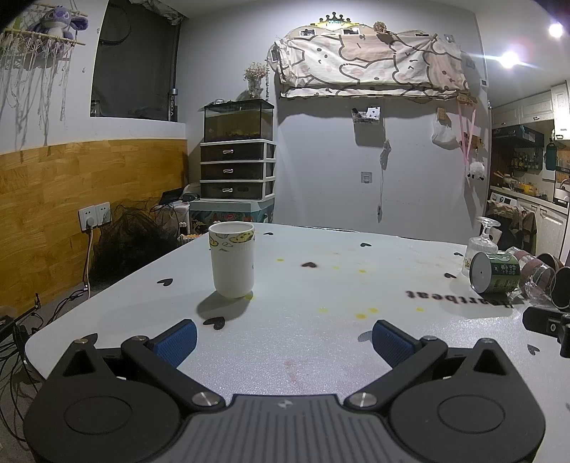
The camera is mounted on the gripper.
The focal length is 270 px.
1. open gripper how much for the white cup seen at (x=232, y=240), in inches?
About 2.3 in
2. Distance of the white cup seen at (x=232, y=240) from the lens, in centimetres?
About 33.2 cm
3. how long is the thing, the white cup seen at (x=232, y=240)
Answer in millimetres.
About 108 mm
